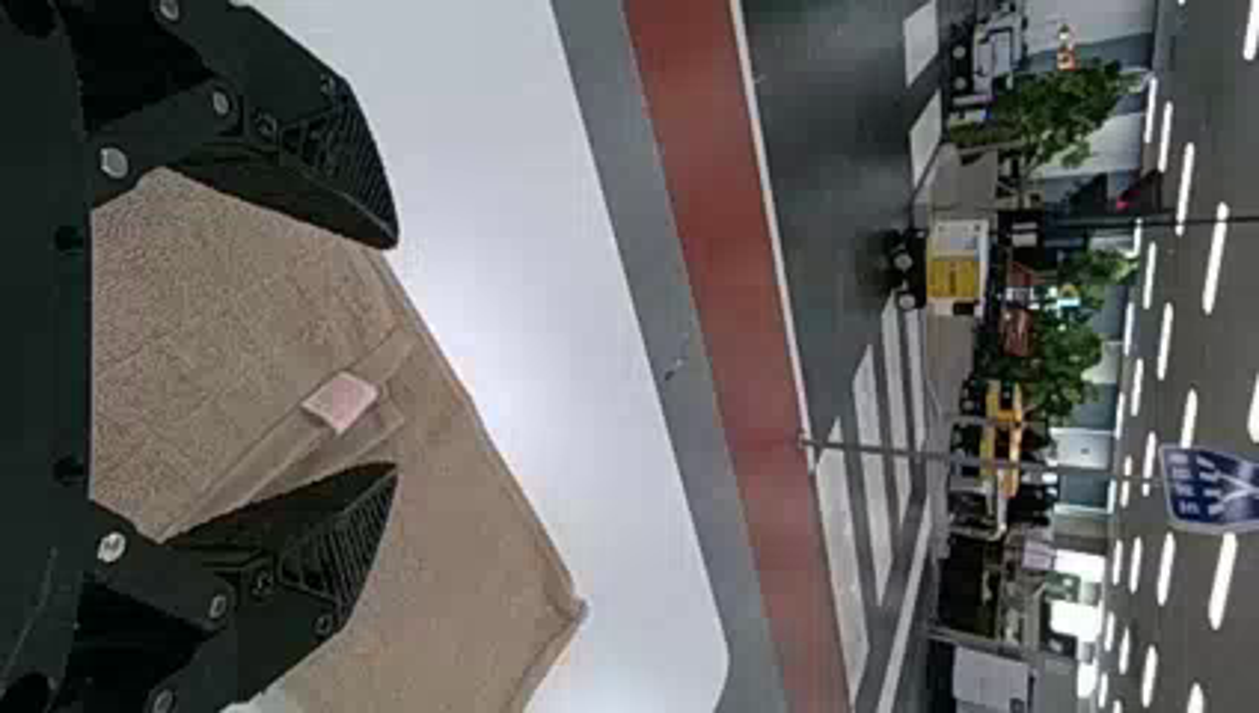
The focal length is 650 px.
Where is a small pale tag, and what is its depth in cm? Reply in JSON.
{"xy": [339, 402], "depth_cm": 30.1}
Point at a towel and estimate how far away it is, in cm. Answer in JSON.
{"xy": [461, 518], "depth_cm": 38.9}
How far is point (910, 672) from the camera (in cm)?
623.7
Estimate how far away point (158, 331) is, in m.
0.25
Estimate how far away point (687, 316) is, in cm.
247.0
